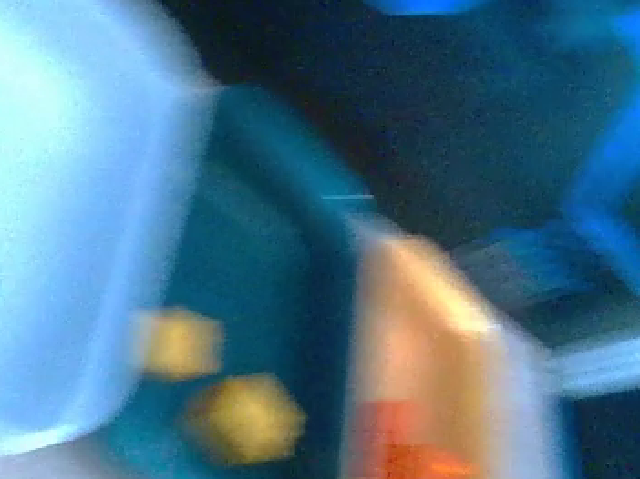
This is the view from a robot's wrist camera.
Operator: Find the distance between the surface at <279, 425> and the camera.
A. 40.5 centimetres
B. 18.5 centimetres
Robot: A. 40.5 centimetres
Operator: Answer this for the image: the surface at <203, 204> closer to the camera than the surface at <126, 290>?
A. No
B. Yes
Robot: A. No
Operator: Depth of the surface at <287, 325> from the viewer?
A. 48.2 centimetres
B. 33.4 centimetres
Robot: A. 48.2 centimetres
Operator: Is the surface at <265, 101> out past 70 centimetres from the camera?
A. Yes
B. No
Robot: B. No
